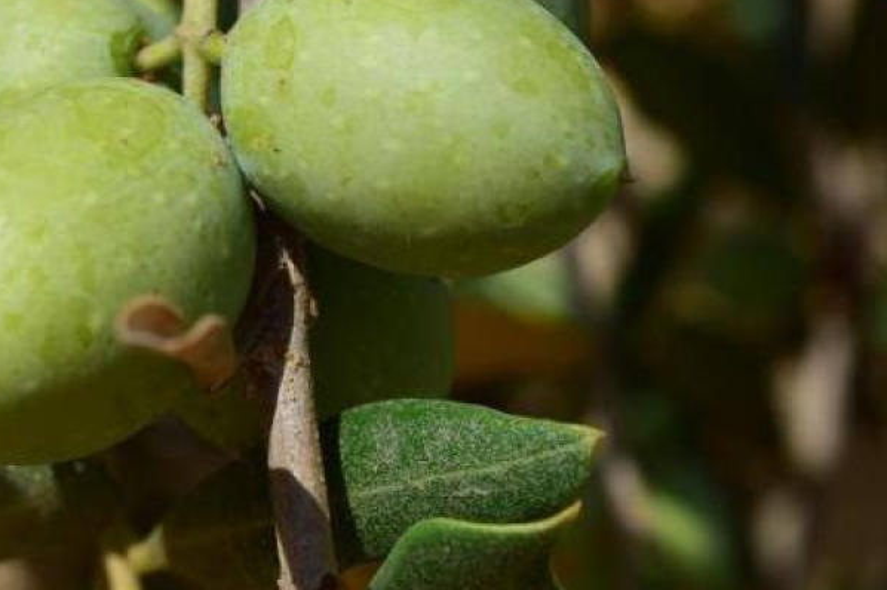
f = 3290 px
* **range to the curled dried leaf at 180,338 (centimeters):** 18
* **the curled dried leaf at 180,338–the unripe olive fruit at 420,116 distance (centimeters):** 2
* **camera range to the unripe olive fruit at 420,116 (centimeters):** 19
